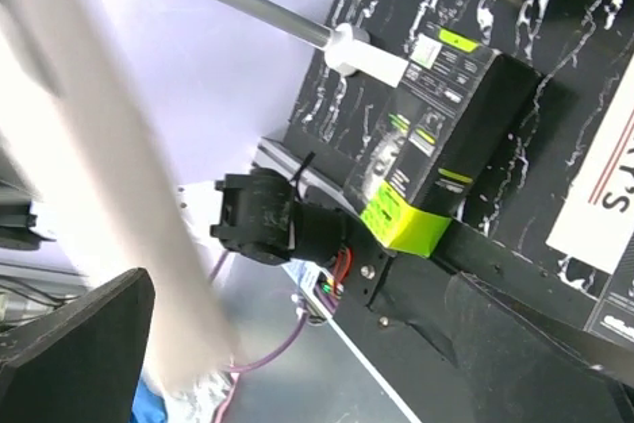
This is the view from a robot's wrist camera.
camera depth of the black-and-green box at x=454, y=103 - 0.417 metres
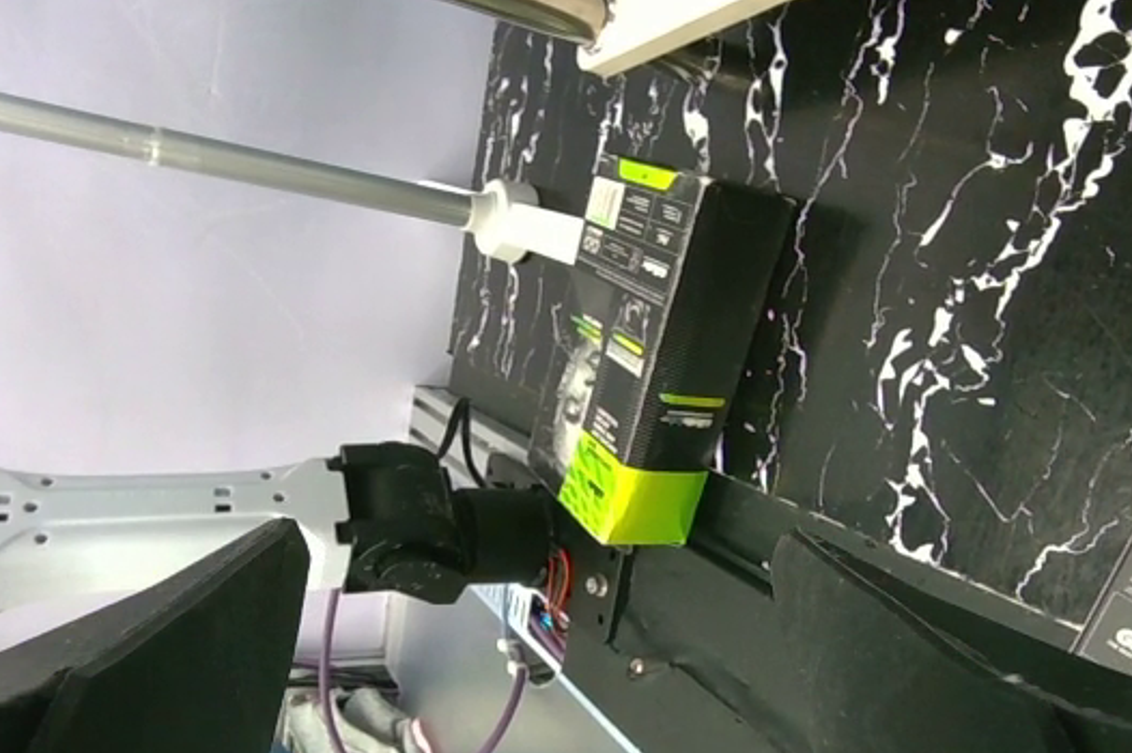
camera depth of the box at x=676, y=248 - 0.376 metres
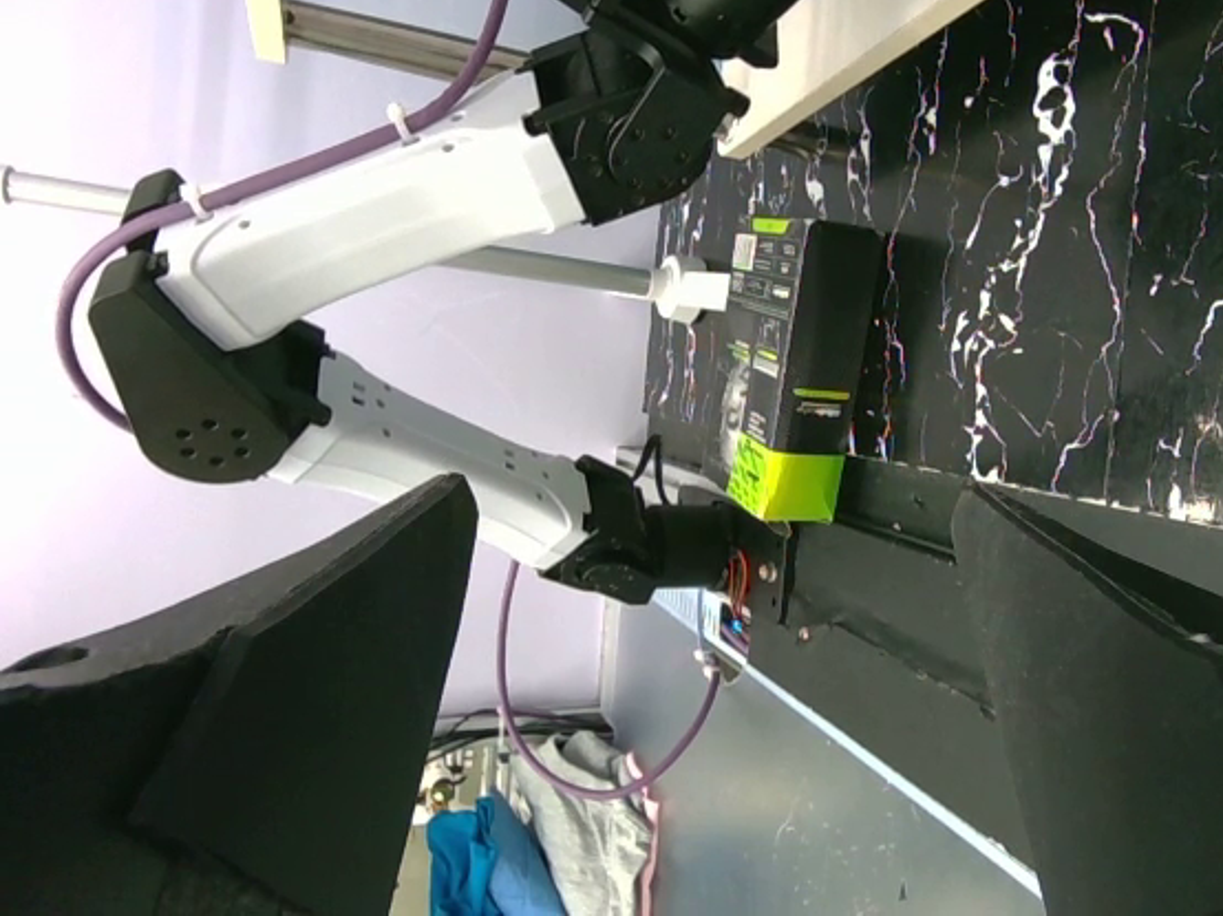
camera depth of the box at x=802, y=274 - 0.497 metres
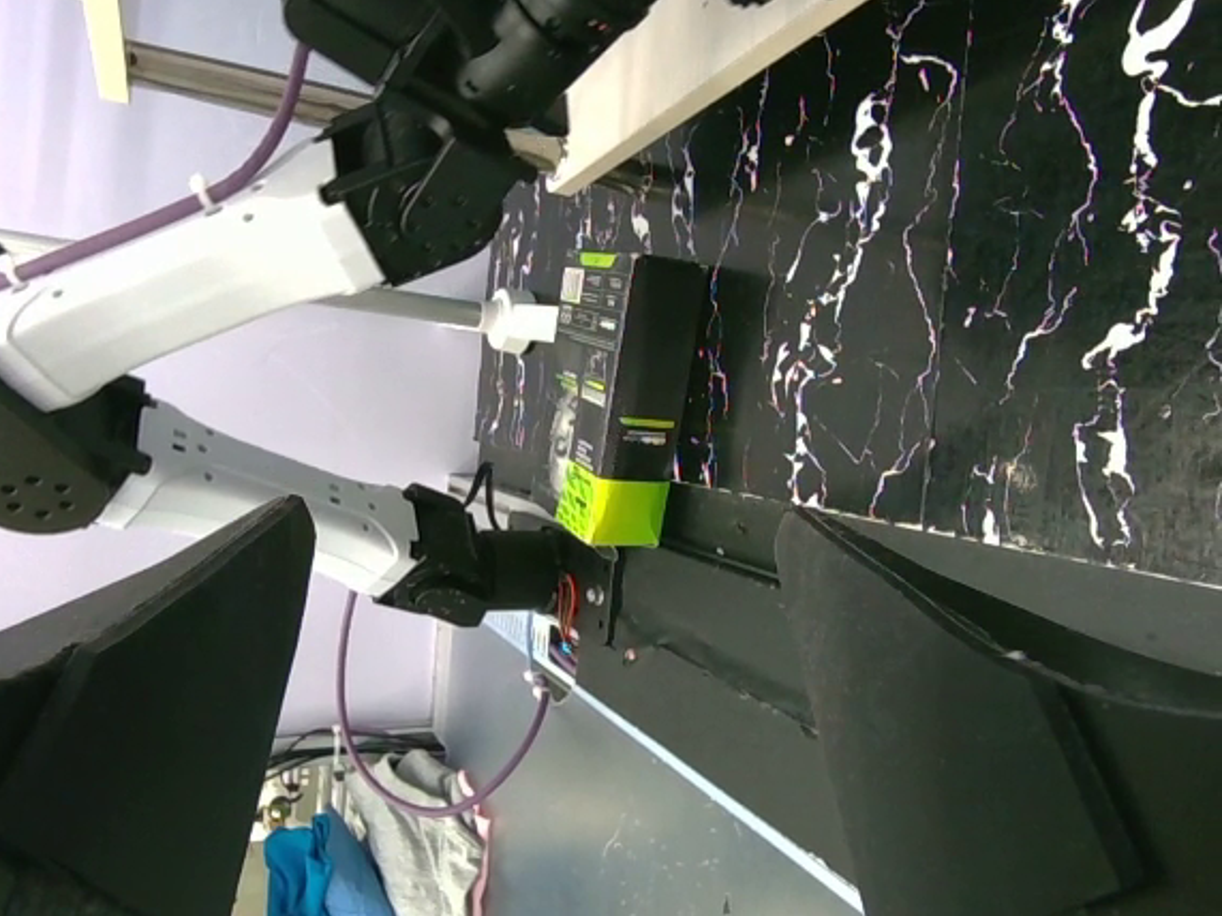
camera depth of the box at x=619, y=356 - 0.503 metres
